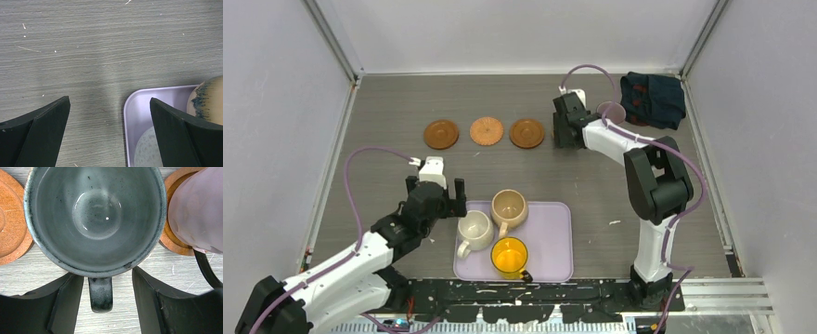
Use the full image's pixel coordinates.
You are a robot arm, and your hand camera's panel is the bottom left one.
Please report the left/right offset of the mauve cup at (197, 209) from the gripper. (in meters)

right by 0.072m

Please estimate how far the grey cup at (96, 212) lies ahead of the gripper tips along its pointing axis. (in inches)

~1.0in

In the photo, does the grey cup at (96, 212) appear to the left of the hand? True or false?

true

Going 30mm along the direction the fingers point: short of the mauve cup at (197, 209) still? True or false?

false

